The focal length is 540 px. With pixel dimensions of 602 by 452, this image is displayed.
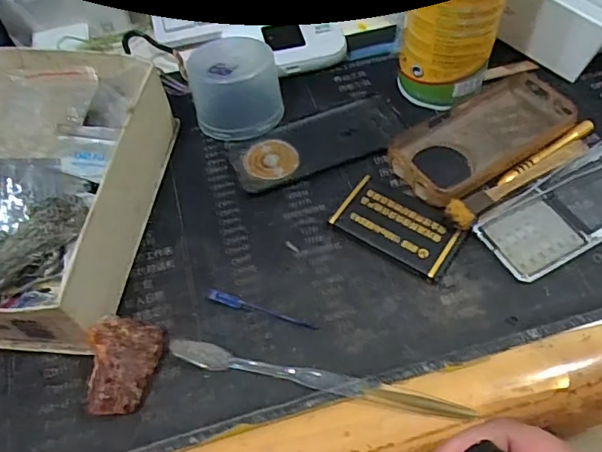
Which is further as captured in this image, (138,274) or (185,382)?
(138,274)

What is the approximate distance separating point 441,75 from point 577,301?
178 mm

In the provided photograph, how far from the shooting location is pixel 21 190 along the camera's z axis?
32.2 cm

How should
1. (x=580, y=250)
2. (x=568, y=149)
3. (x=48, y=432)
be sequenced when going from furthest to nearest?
(x=568, y=149) → (x=580, y=250) → (x=48, y=432)

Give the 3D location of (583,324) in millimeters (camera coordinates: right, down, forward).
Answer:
(162, 57, 307)

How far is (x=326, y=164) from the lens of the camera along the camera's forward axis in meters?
0.380

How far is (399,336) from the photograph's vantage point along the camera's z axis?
1.007ft

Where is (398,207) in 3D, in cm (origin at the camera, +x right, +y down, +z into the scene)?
(6.3, -1.2, 34.7)

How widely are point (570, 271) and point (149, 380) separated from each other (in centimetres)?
25.6

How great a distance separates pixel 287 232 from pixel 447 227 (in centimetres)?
10.1

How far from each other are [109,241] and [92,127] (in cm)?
10.2

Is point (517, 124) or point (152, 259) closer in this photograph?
point (152, 259)

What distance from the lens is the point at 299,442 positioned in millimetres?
281

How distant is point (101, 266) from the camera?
304mm

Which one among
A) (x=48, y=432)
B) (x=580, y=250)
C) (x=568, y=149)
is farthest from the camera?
(x=568, y=149)

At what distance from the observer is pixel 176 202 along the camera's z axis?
371mm

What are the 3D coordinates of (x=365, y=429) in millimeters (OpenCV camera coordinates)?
(34, 108, 285)

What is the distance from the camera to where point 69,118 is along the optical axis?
366mm

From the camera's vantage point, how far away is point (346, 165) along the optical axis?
14.90 inches

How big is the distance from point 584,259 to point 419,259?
10.3 cm

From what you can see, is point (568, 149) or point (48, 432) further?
point (568, 149)

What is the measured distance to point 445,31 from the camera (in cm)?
35.5

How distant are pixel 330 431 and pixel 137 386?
10.4 cm
